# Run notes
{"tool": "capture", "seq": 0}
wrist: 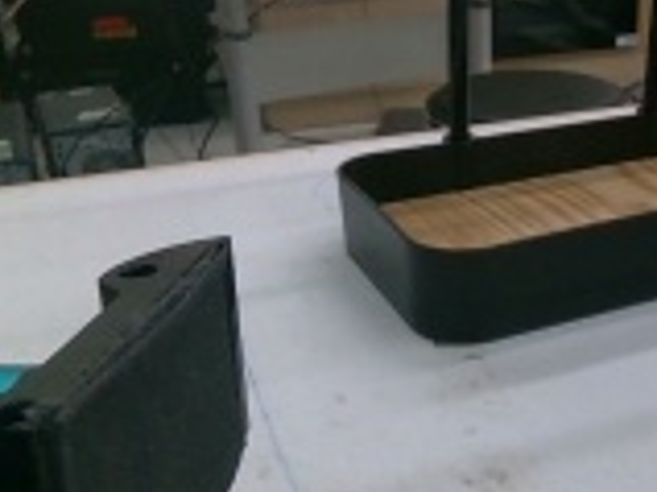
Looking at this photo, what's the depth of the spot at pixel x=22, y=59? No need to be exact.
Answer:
2659 millimeters
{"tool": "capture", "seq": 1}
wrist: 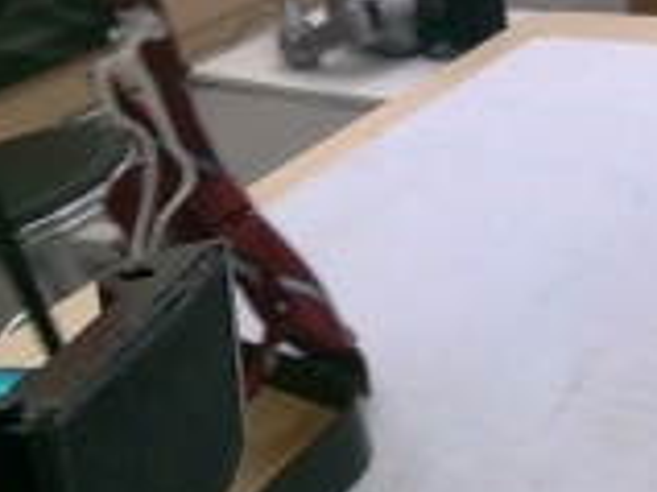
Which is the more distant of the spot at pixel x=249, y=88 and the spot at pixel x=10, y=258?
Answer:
the spot at pixel x=249, y=88
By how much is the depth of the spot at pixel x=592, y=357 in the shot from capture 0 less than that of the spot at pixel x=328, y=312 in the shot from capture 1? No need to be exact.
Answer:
58 millimeters
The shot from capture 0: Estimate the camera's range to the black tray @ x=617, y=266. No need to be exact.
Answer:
265 millimeters
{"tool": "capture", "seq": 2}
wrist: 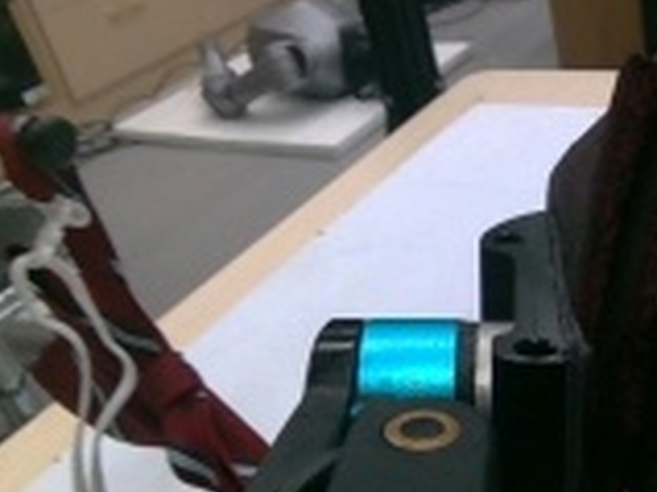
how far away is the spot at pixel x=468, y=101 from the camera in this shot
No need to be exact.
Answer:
734 millimeters
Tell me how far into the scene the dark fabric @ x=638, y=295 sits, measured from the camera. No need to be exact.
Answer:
85 millimeters
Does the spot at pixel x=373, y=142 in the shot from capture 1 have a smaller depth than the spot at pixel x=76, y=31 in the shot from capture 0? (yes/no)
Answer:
yes
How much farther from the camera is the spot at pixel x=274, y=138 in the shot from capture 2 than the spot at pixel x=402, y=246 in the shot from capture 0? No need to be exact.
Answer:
2153 millimeters
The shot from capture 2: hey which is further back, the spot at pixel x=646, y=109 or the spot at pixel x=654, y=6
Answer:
the spot at pixel x=654, y=6
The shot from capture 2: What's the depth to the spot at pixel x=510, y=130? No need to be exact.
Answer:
624 millimeters
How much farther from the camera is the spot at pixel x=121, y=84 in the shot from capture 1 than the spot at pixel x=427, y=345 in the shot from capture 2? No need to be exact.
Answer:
199 millimeters
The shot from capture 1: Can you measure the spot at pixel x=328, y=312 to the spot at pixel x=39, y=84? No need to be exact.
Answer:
2580 millimeters
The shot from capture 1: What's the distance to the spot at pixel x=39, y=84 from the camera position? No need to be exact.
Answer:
2715 millimeters
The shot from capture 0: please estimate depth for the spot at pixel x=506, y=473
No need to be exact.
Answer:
207 millimeters
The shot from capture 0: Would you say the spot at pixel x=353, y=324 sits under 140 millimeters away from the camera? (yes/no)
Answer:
no
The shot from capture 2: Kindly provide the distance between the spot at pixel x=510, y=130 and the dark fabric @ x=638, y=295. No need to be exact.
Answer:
554 millimeters
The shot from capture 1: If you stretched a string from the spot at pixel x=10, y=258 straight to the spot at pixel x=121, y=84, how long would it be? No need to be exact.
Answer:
76 millimeters
